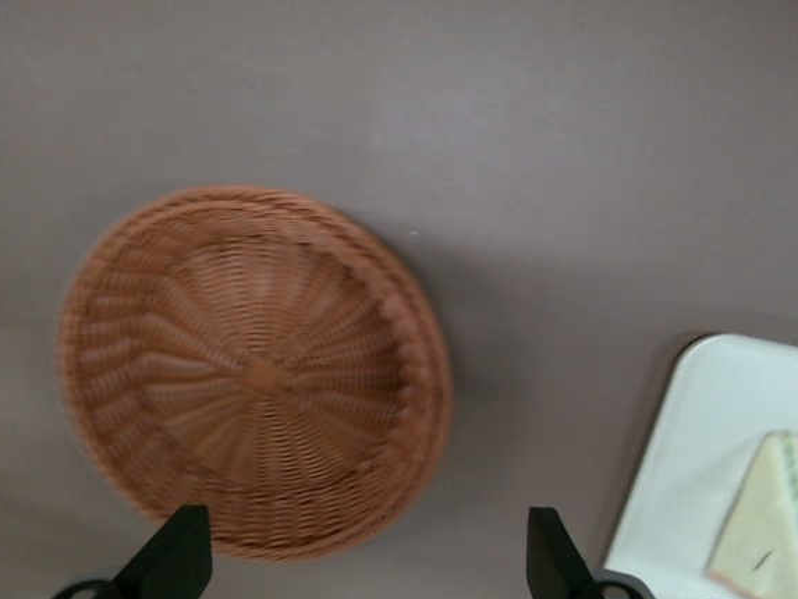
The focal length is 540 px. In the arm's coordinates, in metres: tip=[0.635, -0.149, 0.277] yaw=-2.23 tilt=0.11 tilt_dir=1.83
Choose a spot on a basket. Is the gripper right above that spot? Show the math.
Basket: at (256, 365)
Where the gripper would land: (414, 338)
Offset right in the image ≈ -0.130 m
Offset up in the image ≈ -0.035 m
Image right, in the arm's axes = (cos(yaw), sin(yaw)) = (cos(-2.23), sin(-2.23)) = (-0.612, -0.790)
Image up, in the arm's axes = (-sin(yaw), cos(yaw)) = (0.790, -0.612)
Move = offset right × image right + offset up × image up = -0.130 × (-0.612, -0.790) + (-0.035) × (0.790, -0.612) = (0.052, 0.124) m
Goal = tip + move = (0.635, -0.149) + (0.052, 0.124) = (0.687, -0.025) m
Length of the move = √(0.052² + 0.124²) = 0.134 m
Lined up (within 0.02 m)? 0.134 ≥ 0.02, so no
